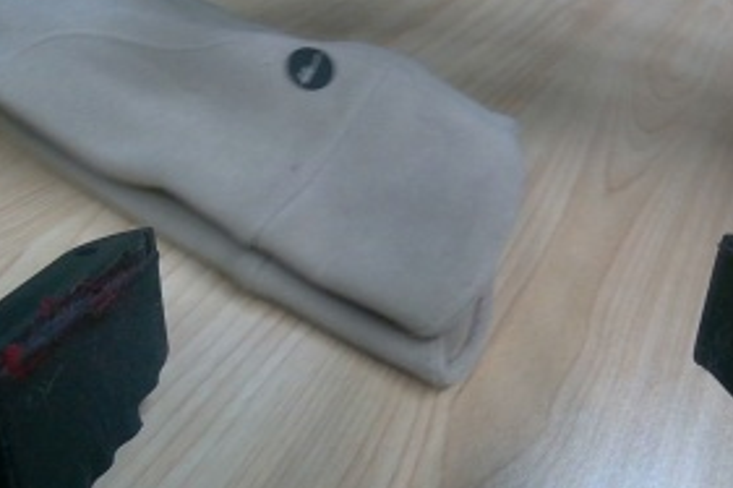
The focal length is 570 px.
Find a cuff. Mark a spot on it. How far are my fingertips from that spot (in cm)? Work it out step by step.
Where the fingertips would meet: pixel (426, 272), depth: about 11.4 cm
Cuff: pixel (400, 223), depth: about 15.6 cm
Forward = object depth - fingertip depth = 15.6 - 11.4 = 4.2 cm
Right of the fingertips: about -0.4 cm
Down from the fingertips: about -1.1 cm
Distance = sqrt(forward^2 + right^2 + down^2) = sqrt(4.2^2 + (-0.4)^2 + (-1.1)^2) = 4.4 cm
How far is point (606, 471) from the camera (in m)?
0.134
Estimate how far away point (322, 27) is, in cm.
25.6
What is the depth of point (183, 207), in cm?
16.7
